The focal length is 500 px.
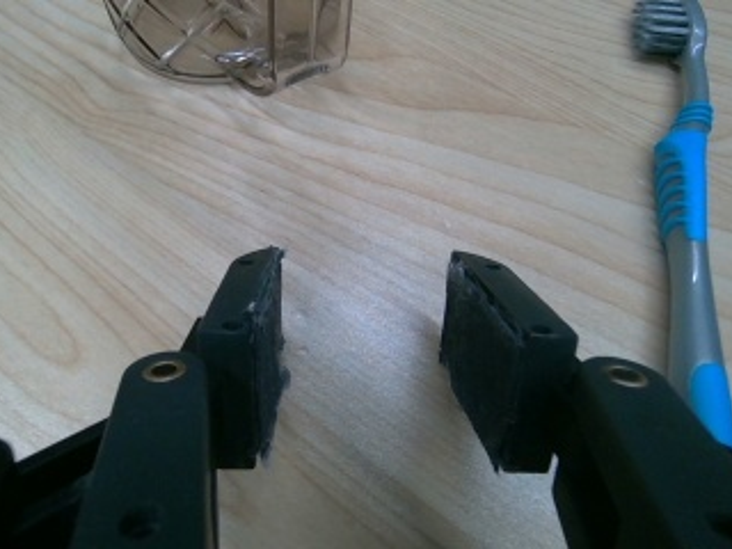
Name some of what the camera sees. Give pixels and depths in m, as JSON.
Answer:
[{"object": "toothbrush", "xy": [682, 207], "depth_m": 0.124}, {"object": "mug", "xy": [229, 40], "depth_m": 0.137}]

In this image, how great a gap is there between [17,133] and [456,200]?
0.415 ft

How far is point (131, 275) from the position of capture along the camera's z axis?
0.378ft

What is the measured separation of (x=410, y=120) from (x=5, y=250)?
4.50 inches

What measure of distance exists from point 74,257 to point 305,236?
5.7 cm

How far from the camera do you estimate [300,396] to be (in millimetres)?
104

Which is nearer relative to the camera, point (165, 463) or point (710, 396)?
point (165, 463)

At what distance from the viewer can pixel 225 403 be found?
0.231ft

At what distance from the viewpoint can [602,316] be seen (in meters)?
0.12

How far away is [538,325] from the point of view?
7.2 cm

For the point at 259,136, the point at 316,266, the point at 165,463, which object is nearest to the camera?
the point at 165,463

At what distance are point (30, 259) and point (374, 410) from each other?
3.56 inches

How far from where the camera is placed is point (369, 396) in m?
0.10

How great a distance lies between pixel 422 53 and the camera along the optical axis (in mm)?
164

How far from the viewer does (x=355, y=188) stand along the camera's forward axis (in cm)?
13.3

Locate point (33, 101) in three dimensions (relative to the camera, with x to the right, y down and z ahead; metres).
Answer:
(-0.101, -0.053, 0.142)

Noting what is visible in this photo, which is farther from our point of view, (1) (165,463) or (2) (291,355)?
(2) (291,355)

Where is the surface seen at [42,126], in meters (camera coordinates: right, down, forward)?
(-0.095, -0.043, 0.137)
